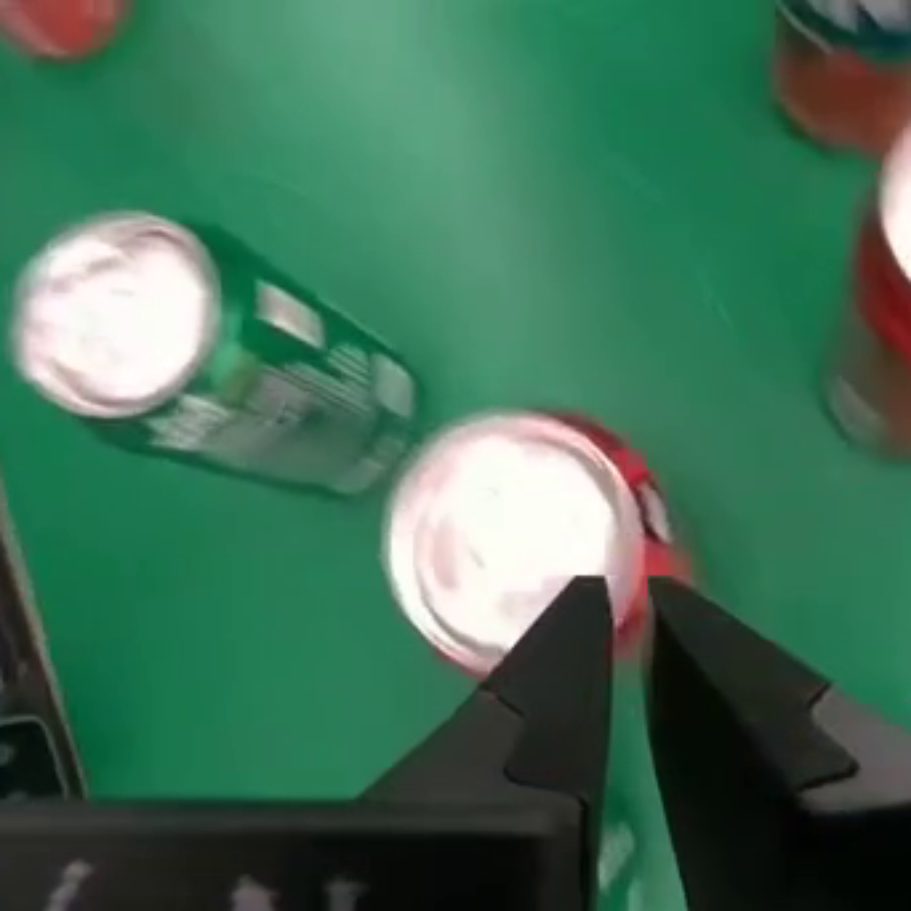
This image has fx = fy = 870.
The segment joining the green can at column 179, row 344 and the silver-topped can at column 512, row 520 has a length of 0.10 m.
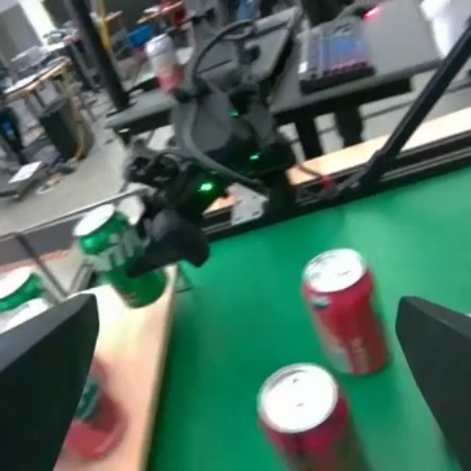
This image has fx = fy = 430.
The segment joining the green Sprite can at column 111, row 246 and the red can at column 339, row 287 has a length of 0.24 m.
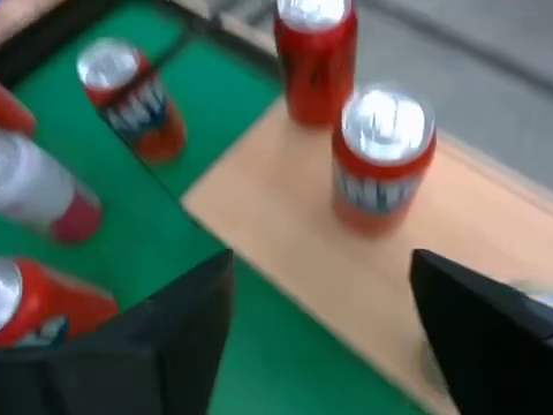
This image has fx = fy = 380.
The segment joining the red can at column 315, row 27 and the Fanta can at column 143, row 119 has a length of 0.19 m.
